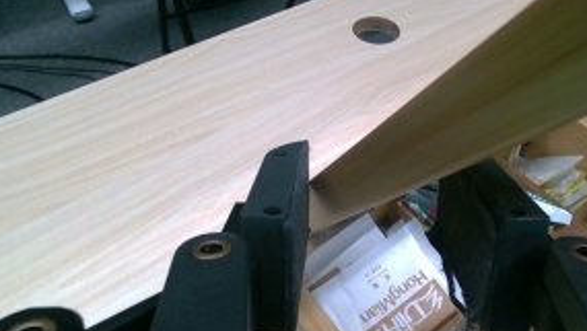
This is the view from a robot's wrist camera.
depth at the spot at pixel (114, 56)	144.2 cm
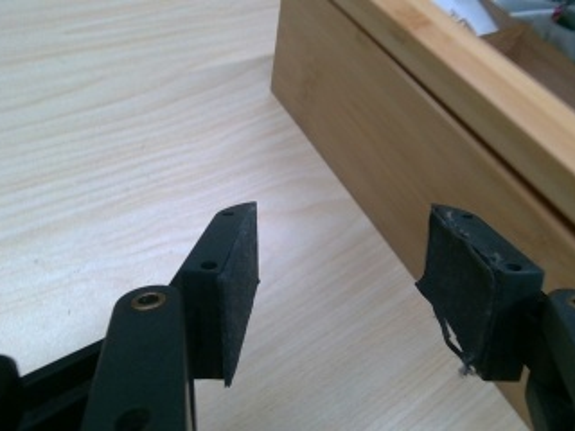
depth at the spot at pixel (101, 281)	15.9 cm
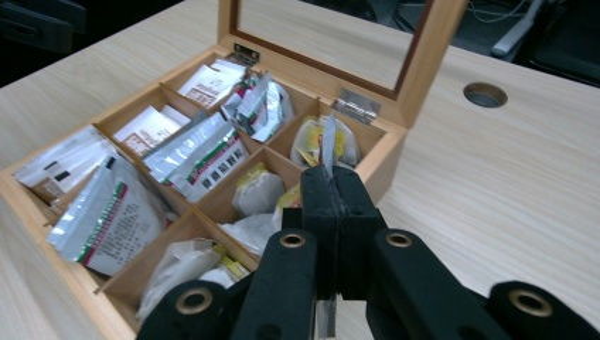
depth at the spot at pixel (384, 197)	28.9 cm
